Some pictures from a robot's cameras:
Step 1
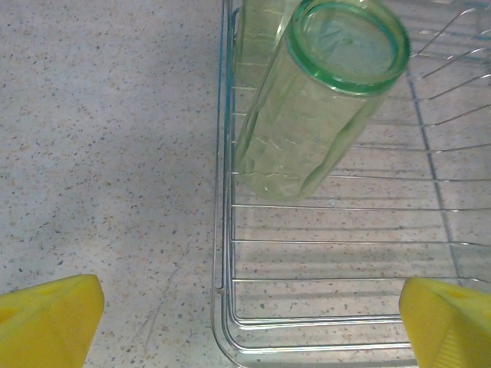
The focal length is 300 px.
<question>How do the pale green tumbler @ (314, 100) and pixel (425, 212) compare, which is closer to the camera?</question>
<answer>It looks like the pale green tumbler @ (314, 100) is nearer.</answer>
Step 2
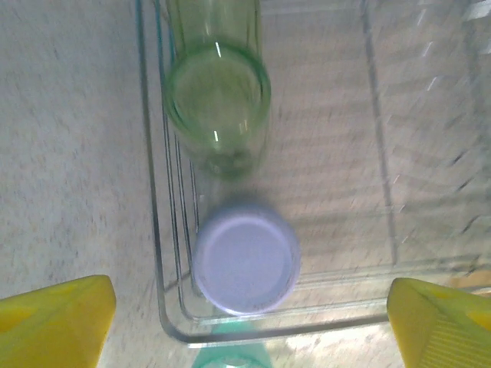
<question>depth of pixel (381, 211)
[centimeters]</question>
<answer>Roughly 32.4 cm from the viewpoint.</answer>
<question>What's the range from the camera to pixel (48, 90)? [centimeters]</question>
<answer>It's roughly 32.6 cm from the lens.</answer>
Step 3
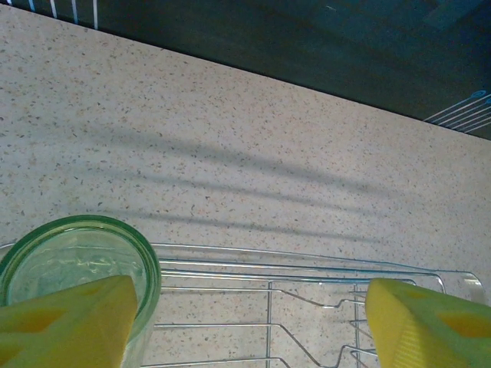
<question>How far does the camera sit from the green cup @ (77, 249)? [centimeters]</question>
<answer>Roughly 12.7 cm.</answer>
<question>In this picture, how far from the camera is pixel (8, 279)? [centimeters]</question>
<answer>Approximately 11.2 cm.</answer>
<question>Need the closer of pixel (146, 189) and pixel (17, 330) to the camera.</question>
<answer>Pixel (17, 330) is nearer the lens.</answer>
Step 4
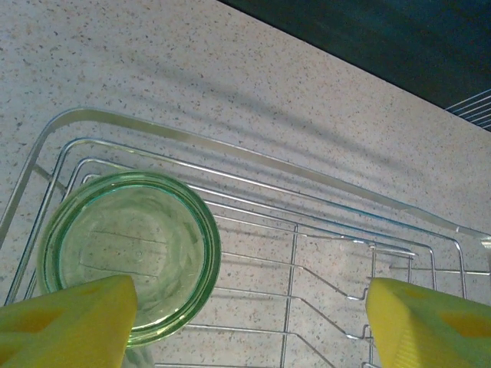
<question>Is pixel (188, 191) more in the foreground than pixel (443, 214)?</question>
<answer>yep</answer>
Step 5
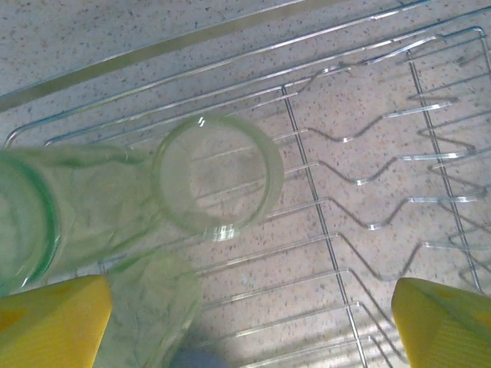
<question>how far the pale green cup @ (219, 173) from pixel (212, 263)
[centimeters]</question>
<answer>About 8.4 cm apart.</answer>
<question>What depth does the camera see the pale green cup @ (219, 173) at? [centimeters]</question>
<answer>Roughly 27.7 cm.</answer>
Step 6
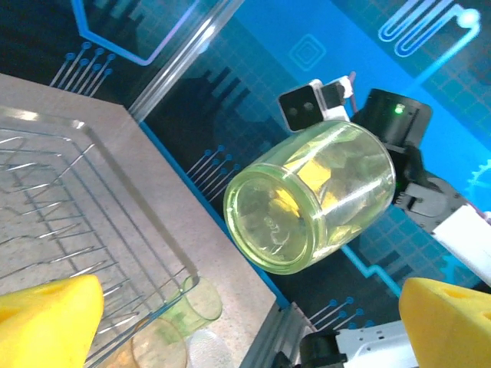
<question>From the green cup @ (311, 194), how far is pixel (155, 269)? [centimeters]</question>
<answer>Roughly 43.6 cm in a straight line.</answer>
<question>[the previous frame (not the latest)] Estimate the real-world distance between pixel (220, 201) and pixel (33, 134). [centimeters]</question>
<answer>I'd say 18.9 cm.</answer>
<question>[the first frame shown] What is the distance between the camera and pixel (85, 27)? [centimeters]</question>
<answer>The depth is 32.2 cm.</answer>
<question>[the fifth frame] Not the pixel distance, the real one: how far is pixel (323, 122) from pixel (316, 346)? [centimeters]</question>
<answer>roughly 20.7 cm</answer>
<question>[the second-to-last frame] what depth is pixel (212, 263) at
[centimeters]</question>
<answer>Approximately 27.7 cm.</answer>
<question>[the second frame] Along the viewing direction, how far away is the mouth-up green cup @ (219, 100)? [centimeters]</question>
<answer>I'd estimate 16.2 cm.</answer>
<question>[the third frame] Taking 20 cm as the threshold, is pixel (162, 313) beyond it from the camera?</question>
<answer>yep</answer>
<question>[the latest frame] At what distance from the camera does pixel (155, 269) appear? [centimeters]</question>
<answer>Approximately 51.5 cm.</answer>
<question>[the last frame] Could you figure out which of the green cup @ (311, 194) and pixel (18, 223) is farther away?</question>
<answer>Pixel (18, 223).</answer>
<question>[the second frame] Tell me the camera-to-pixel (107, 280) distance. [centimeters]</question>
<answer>Around 9.2 cm.</answer>
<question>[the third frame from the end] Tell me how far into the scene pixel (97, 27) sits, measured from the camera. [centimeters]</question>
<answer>Depth: 27.8 cm.</answer>
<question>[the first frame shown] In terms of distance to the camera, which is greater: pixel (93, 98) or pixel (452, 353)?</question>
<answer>It would be pixel (93, 98).</answer>
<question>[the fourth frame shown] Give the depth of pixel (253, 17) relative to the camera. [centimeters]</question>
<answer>Somewhere near 36.7 cm.</answer>
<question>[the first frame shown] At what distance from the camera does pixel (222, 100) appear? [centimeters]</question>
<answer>Looks like 31.3 cm.</answer>
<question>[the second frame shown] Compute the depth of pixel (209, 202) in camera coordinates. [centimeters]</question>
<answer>Maybe 32.2 cm.</answer>
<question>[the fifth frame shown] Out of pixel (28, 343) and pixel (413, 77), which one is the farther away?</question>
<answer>Pixel (413, 77) lies farther out.</answer>
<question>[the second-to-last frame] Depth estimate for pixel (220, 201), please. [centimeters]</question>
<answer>It's 27.7 cm away.</answer>
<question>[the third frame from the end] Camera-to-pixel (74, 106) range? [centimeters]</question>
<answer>Around 25.6 cm.</answer>
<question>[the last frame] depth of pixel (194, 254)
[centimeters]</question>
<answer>It's 63.6 cm away.</answer>
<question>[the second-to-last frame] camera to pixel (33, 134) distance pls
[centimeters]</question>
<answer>Pixel (33, 134) sits about 28.2 cm away.</answer>
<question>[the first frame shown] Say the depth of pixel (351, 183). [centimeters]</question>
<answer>Looks like 29.9 cm.</answer>
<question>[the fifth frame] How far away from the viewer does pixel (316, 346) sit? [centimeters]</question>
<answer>Roughly 27.5 cm.</answer>
